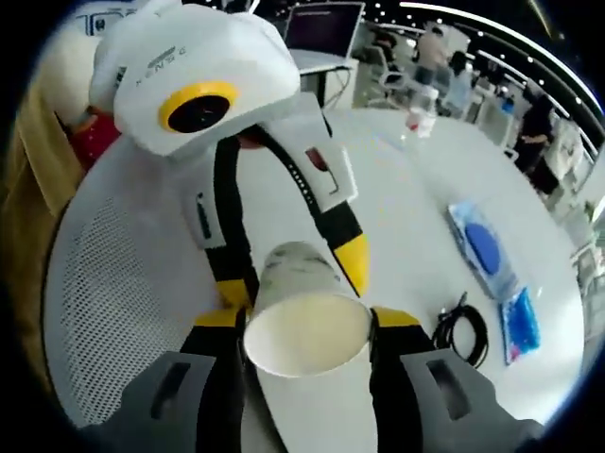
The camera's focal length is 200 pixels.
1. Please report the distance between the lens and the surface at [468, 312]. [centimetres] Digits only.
19.7
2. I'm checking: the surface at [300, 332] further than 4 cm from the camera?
Yes.
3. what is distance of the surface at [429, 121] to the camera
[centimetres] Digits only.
32.9
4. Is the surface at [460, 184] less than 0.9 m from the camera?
Yes.
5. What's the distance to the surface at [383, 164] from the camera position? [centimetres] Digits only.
38.4
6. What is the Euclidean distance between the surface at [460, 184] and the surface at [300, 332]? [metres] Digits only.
0.495
